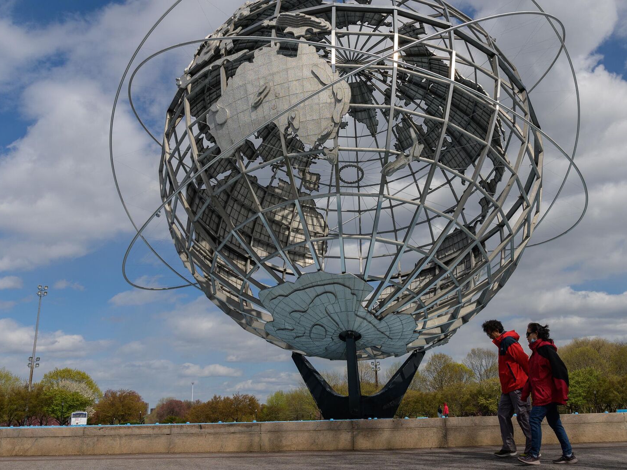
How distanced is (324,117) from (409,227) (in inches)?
164

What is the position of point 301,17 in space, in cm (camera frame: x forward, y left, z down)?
(1554, 34, -664)

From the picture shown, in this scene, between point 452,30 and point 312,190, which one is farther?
point 312,190

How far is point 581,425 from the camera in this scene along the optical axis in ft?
37.6

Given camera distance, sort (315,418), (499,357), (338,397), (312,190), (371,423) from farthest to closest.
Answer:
(315,418) → (312,190) → (338,397) → (371,423) → (499,357)

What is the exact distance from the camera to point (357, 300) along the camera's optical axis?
53.8ft

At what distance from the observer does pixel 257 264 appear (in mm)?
17469

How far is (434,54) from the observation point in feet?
54.8

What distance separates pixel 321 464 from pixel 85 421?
145 feet

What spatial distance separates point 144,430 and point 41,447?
102 inches

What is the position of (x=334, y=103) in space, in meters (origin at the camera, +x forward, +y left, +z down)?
(14.16, -0.60, -3.67)

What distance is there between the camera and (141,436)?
41.1ft

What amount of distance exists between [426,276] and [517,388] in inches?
511

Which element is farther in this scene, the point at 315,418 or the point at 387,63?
the point at 315,418

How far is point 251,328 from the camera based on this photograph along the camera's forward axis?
64.9ft

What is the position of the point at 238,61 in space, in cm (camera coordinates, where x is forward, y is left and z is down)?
(1650, 238, -558)

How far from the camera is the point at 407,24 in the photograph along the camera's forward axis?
15714 mm

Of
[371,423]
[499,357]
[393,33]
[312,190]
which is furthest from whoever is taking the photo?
[312,190]

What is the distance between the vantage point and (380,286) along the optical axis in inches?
657

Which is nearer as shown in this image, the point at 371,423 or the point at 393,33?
the point at 371,423

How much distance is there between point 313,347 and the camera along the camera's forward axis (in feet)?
62.7

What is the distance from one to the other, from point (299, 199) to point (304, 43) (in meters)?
4.37

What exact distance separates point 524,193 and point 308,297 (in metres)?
7.89
